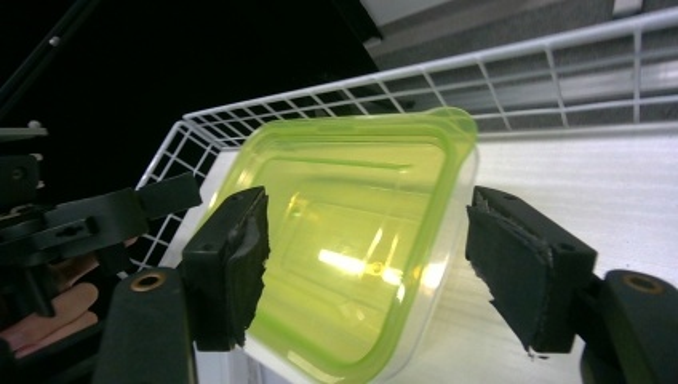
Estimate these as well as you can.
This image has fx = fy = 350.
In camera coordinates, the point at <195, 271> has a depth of 68 mm.
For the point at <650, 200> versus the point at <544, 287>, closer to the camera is the point at <544, 287>.
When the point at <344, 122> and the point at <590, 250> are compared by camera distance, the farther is the point at <344, 122>.
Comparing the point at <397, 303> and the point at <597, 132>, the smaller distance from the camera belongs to the point at <397, 303>.
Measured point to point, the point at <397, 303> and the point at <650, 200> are 106 mm apart.
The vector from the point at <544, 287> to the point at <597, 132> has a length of 122 mm.
